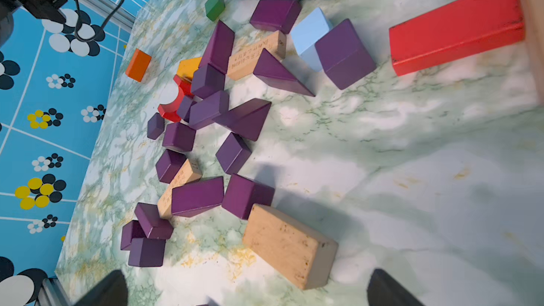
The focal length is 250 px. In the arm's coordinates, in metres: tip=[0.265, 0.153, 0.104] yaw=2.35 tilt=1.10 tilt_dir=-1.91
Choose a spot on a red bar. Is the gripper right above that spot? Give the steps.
Red bar: pixel (475, 24)
Where the gripper would land: (341, 281)
Offset right in the image ≈ 0.105 m
Offset up in the image ≈ 0.122 m
Image right, in the arm's axes = (cos(yaw), sin(yaw)) = (cos(2.35), sin(2.35)) = (-0.703, 0.711)
Image up, in the arm's axes = (-sin(yaw), cos(yaw)) = (-0.711, -0.703)
Move = offset right × image right + offset up × image up = 0.105 × (-0.703, 0.711) + 0.122 × (-0.711, -0.703) = (-0.161, -0.011) m
New position = tip + move = (0.265, 0.153) + (-0.161, -0.011) = (0.104, 0.142) m
Distance to move = √((-0.161)² + (-0.011)²) = 0.161 m
Lined up (within 0.02 m)? 0.161 ≥ 0.02, so no
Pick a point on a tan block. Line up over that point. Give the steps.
Tan block: pixel (292, 246)
Where the gripper would land: (341, 281)
Offset right in the image ≈ -0.016 m
Offset up in the image ≈ 0.019 m
Image right, in the arm's axes = (cos(yaw), sin(yaw)) = (cos(2.35), sin(2.35)) = (-0.703, 0.711)
Image up, in the arm's axes = (-sin(yaw), cos(yaw)) = (-0.711, -0.703)
Move = offset right × image right + offset up × image up = -0.016 × (-0.703, 0.711) + 0.019 × (-0.711, -0.703) = (-0.002, -0.025) m
New position = tip + move = (0.265, 0.153) + (-0.002, -0.025) = (0.263, 0.128) m
Distance to move = √((-0.002)² + (-0.025)²) = 0.025 m
Lined up before moving (within 0.02 m)? 0.025 ≥ 0.02, so no
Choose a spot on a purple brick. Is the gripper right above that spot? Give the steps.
Purple brick: pixel (346, 60)
Where the gripper would land: (341, 281)
Offset right in the image ≈ 0.039 m
Offset up in the image ≈ 0.129 m
Image right, in the arm's axes = (cos(yaw), sin(yaw)) = (cos(2.35), sin(2.35)) = (-0.703, 0.711)
Image up, in the arm's axes = (-sin(yaw), cos(yaw)) = (-0.711, -0.703)
Move = offset right × image right + offset up × image up = 0.039 × (-0.703, 0.711) + 0.129 × (-0.711, -0.703) = (-0.119, -0.063) m
New position = tip + move = (0.265, 0.153) + (-0.119, -0.063) = (0.146, 0.090) m
Distance to move = √((-0.119)² + (-0.063)²) = 0.135 m
Lined up (within 0.02 m)? 0.135 ≥ 0.02, so no
